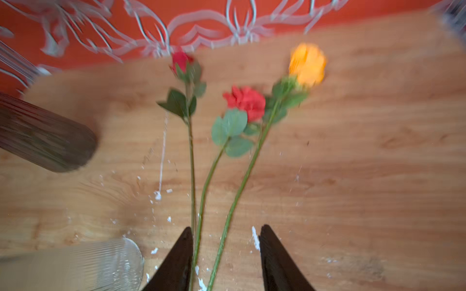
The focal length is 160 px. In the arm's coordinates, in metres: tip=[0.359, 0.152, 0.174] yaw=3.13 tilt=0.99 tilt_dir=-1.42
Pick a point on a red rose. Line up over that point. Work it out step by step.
Red rose: at (245, 98)
Spot straight below the gripper: (252, 235)
Error right in the picture ≈ 0.007 m (measured in the arm's xy plane; from this camera angle, the point appears left of the landing spot)
Error up in the picture ≈ 0.194 m
Picture right, in the arm's axes = (cos(yaw), sin(yaw)) = (cos(3.13), sin(3.13)) = (-1.000, 0.012)
Picture up, in the arm's axes = (-sin(yaw), cos(yaw)) = (-0.012, -1.000)
Move = error right × picture right + error up × picture up = 0.007 × (-1.000, 0.012) + 0.194 × (-0.012, -1.000) = (-0.009, -0.194) m
Target = tip + move = (0.359, 0.152) + (-0.009, -0.194) = (0.350, -0.042) m
Length of the move = √((-0.009)² + (-0.194)²) = 0.194 m
Already lined up (within 0.02 m)? 0.194 ≥ 0.02, so no
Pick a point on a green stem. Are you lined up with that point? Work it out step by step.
Green stem: at (277, 103)
Spot straight below the gripper: (252, 235)
Error right in the picture ≈ 0.065 m
Error up in the picture ≈ 0.207 m
Picture right, in the arm's axes = (cos(yaw), sin(yaw)) = (cos(3.13), sin(3.13)) = (-1.000, 0.012)
Picture up, in the arm's axes = (-sin(yaw), cos(yaw)) = (-0.012, -1.000)
Move = error right × picture right + error up × picture up = 0.065 × (-1.000, 0.012) + 0.207 × (-0.012, -1.000) = (-0.067, -0.206) m
Target = tip + move = (0.359, 0.152) + (-0.067, -0.206) = (0.292, -0.054) m
Length of the move = √((-0.067)² + (-0.206)²) = 0.217 m
Lined up (within 0.02 m)? 0.217 ≥ 0.02, so no
